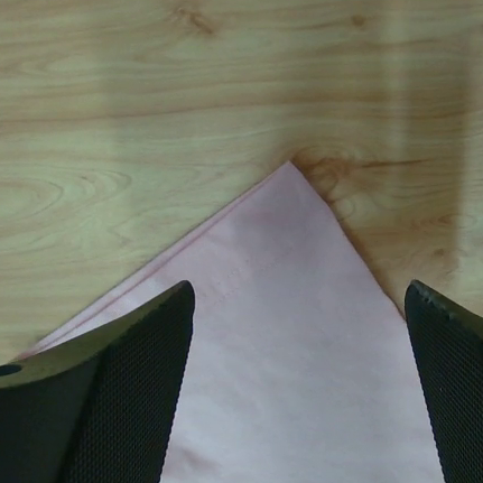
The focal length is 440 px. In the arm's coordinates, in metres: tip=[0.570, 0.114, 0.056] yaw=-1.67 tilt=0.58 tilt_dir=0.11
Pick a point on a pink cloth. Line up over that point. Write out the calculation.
Pink cloth: pixel (302, 408)
Going straight down, the gripper lands at: (310, 262)
Offset right in the image ≈ -0.004 m
Offset up in the image ≈ -0.075 m
Image right, in the arm's axes = (cos(yaw), sin(yaw)) = (cos(-1.67), sin(-1.67)) = (-0.099, -0.995)
Image up, in the arm's axes = (-sin(yaw), cos(yaw)) = (0.995, -0.099)
Move = offset right × image right + offset up × image up = -0.004 × (-0.099, -0.995) + (-0.075) × (0.995, -0.099) = (-0.074, 0.011) m
Target = tip + move = (0.570, 0.114) + (-0.074, 0.011) = (0.496, 0.125) m
Distance to move = √((-0.074)² + 0.011²) = 0.075 m
Lined up already (within 0.02 m)? 0.075 ≥ 0.02, so no
